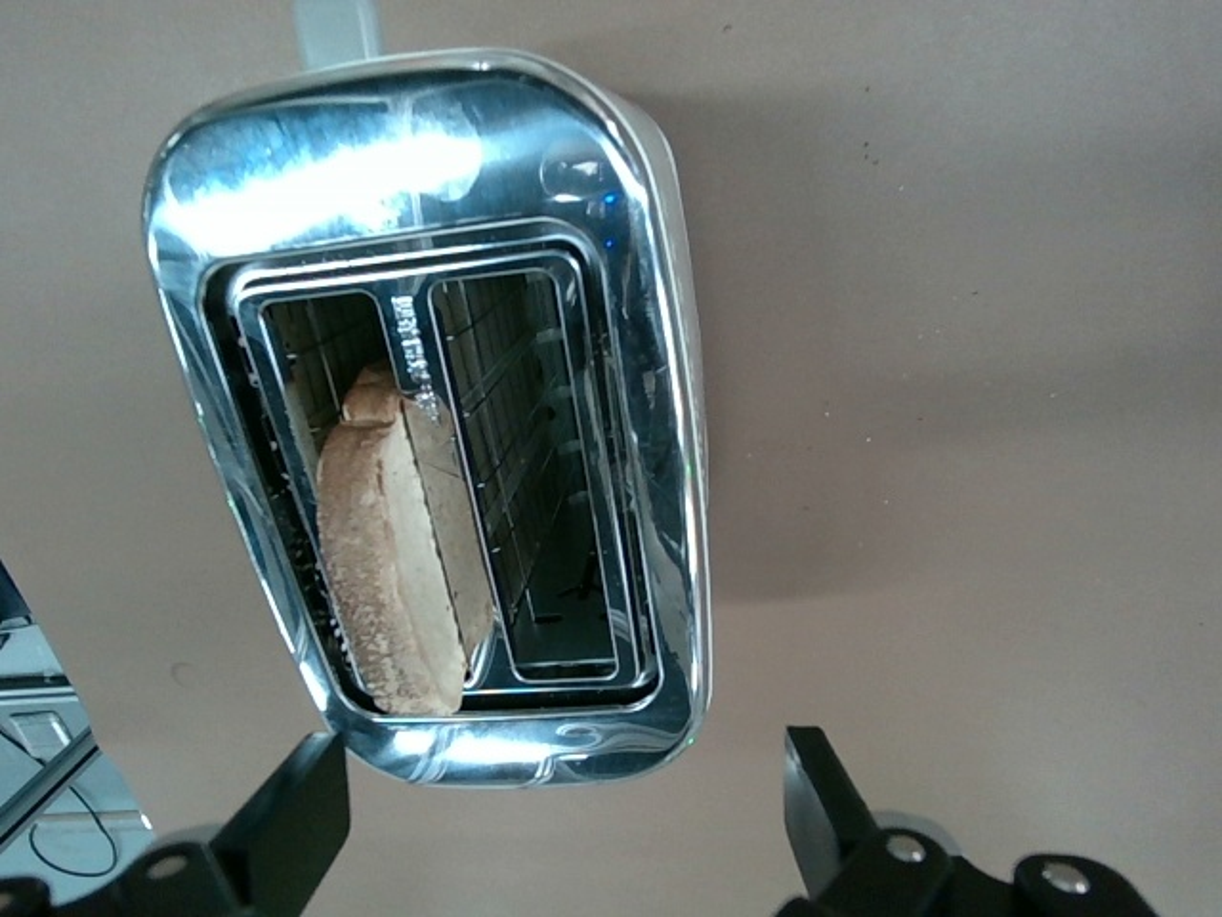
Which way in the image, up or down, should the robot move the bread slice near (405, 568) to put it at the toaster near (455, 220)?
Answer:
Up.
Say right or left: which way should the bread slice near (405, 568) move to be centred horizontally in this photo?
Answer:
Right.
